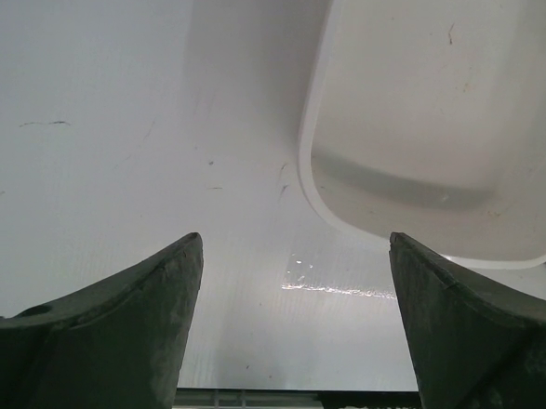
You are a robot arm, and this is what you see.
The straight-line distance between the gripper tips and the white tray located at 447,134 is 257mm.
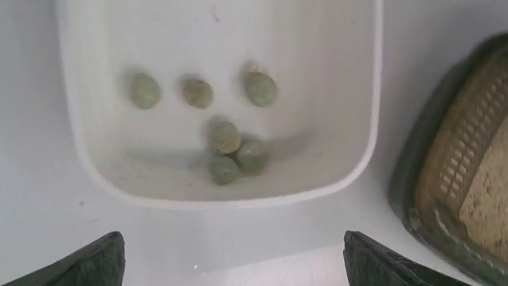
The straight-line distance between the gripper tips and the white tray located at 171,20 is 303mm.
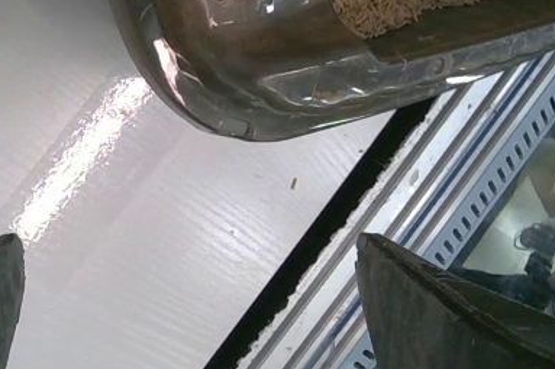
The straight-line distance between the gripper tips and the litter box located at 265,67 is 63mm.
